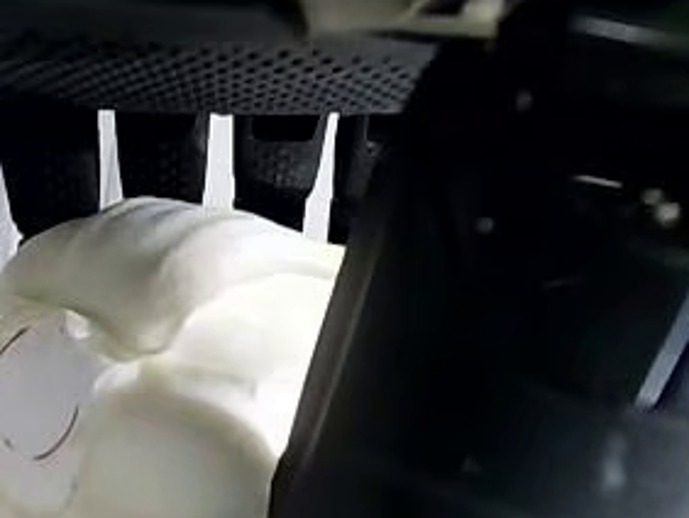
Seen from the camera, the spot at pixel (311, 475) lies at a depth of 0.065 m.
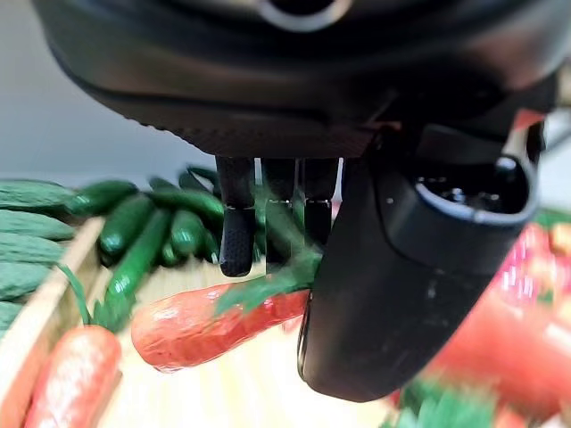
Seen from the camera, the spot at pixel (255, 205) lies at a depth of 0.136 m.
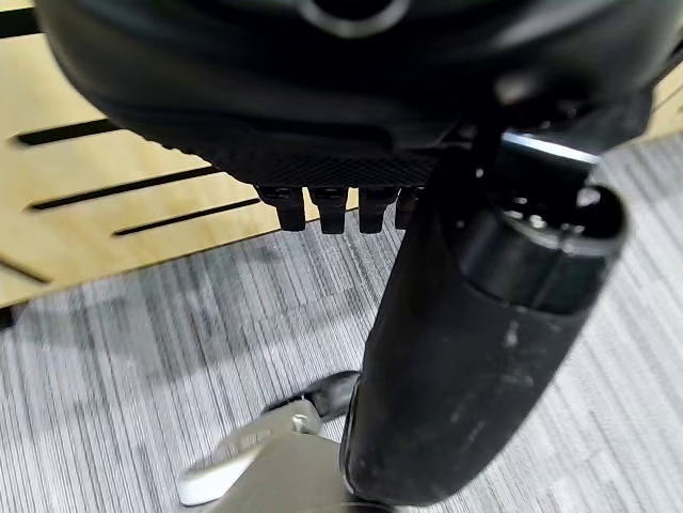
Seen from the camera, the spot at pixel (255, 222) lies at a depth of 0.543 m.
